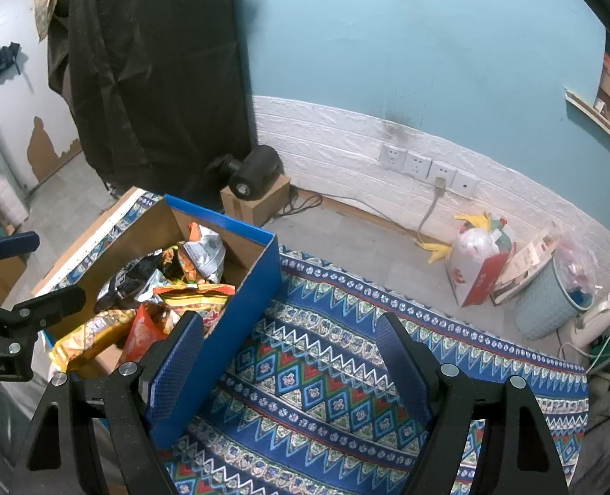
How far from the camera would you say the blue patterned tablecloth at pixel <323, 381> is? Roughly 30.5 cm.
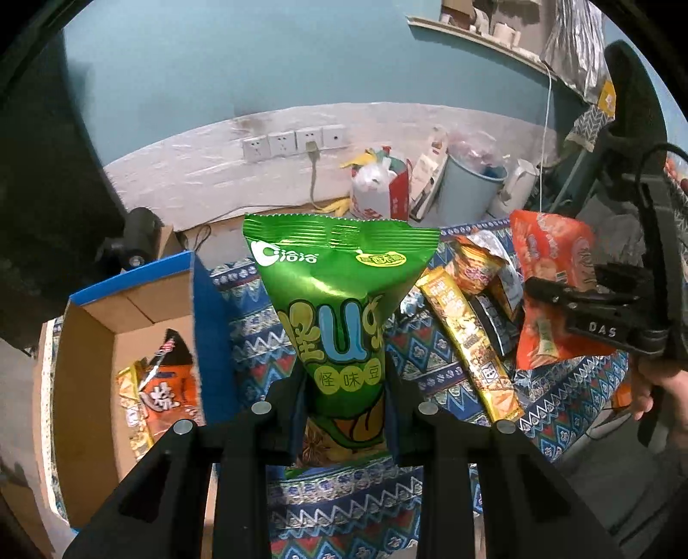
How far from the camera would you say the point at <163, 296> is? Roughly 27.7 cm.
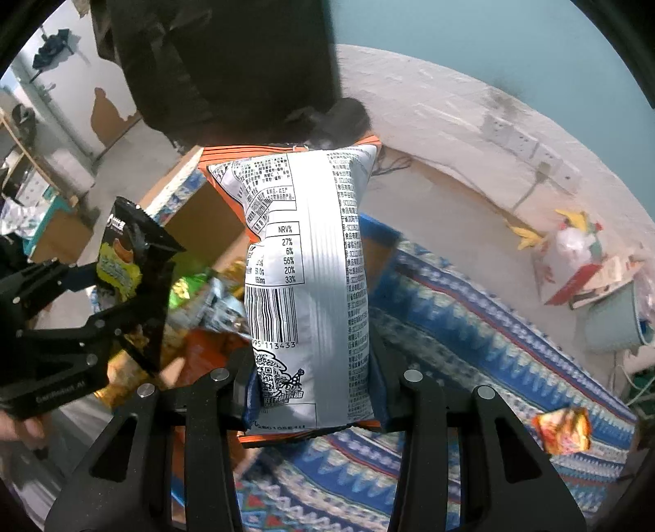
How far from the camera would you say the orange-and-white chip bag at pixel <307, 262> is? Roughly 8.6 cm.
